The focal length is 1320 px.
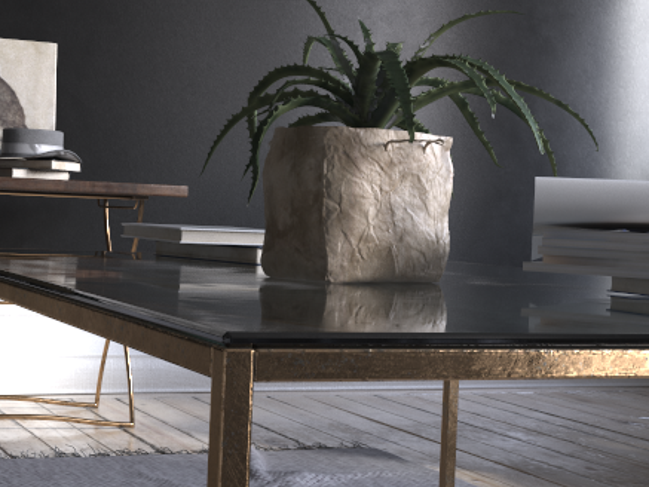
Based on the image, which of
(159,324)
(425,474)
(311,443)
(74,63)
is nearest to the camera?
(159,324)

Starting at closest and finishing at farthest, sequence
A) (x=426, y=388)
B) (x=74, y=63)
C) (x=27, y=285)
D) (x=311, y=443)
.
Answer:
(x=27, y=285) < (x=311, y=443) < (x=74, y=63) < (x=426, y=388)

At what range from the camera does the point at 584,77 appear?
17.6 feet

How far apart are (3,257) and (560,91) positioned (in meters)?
3.75

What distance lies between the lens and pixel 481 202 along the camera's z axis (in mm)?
5181

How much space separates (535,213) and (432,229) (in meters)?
0.16

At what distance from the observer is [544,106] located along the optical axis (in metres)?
5.29

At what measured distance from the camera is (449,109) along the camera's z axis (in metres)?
5.10

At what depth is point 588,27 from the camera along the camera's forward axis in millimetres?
5374

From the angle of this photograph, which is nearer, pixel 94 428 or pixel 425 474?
pixel 425 474

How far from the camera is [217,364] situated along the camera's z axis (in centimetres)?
93

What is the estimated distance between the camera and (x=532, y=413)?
15.0 ft

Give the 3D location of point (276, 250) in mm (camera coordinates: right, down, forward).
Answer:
(-61, 8, 1668)

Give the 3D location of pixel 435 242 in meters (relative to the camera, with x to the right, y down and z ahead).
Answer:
(0.14, 0.00, 1.71)

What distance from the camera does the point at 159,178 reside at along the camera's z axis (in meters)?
4.59

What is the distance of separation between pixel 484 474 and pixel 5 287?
212 cm

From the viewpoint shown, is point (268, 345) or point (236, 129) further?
point (236, 129)

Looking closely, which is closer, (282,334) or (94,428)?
(282,334)

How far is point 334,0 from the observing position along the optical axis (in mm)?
4866

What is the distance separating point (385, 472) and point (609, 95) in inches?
103

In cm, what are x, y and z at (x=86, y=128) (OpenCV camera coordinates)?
(-82, -39, 447)

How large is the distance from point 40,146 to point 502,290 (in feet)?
7.75

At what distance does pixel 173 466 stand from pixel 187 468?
0.04 meters
